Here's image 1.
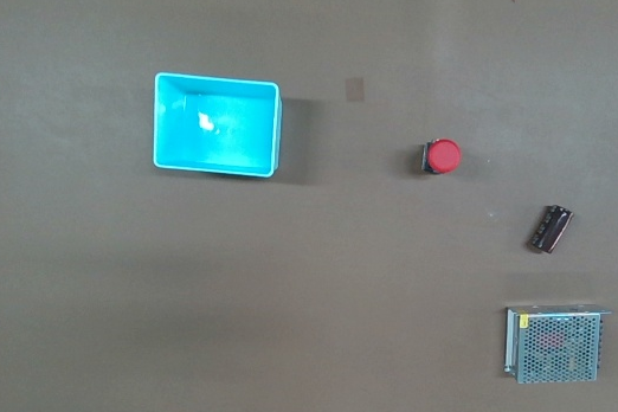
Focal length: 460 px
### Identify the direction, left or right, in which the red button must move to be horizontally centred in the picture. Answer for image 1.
Left.

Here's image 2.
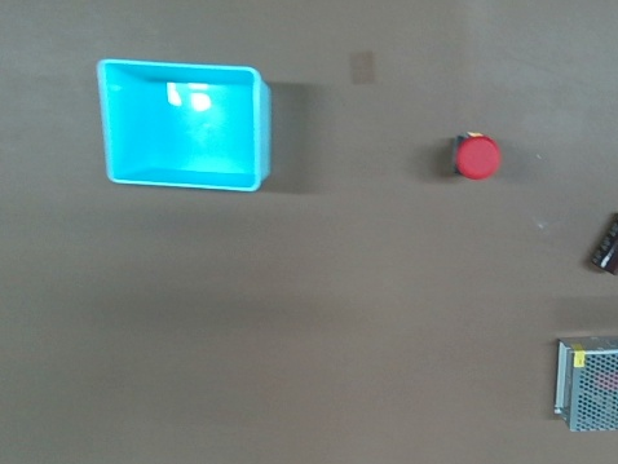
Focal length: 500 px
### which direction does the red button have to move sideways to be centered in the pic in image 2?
Left.

